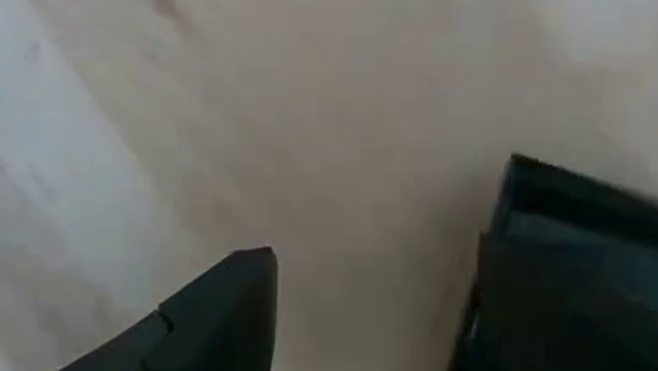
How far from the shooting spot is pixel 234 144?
122mm

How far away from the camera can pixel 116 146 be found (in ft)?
0.392

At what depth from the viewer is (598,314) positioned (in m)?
0.072

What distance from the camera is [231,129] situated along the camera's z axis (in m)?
0.122

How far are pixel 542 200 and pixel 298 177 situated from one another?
0.055m

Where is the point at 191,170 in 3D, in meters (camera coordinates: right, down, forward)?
(-0.030, -0.003, 0.121)

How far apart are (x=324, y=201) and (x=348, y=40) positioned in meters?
0.037

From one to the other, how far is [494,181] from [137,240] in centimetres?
8.0

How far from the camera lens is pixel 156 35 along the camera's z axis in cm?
12.0

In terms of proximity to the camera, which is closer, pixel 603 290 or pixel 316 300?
pixel 603 290

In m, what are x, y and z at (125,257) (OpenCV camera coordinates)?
(-0.044, 0.015, 0.120)

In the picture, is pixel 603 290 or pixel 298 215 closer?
pixel 603 290

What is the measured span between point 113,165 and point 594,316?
0.313 feet

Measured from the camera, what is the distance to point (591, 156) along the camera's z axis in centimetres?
13.1

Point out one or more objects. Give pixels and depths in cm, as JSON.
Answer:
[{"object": "small black square plate", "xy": [629, 224], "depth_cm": 12.8}]

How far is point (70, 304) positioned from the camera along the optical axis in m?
0.119

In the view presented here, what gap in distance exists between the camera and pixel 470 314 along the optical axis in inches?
5.04
